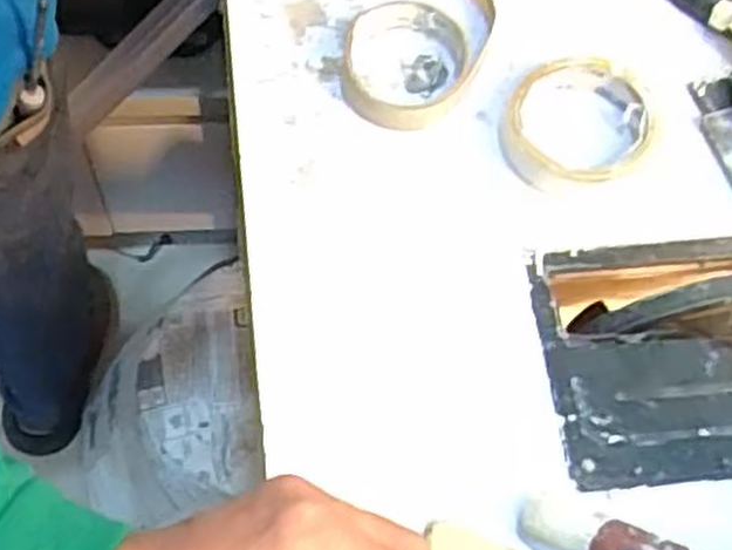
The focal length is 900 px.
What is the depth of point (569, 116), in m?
0.554
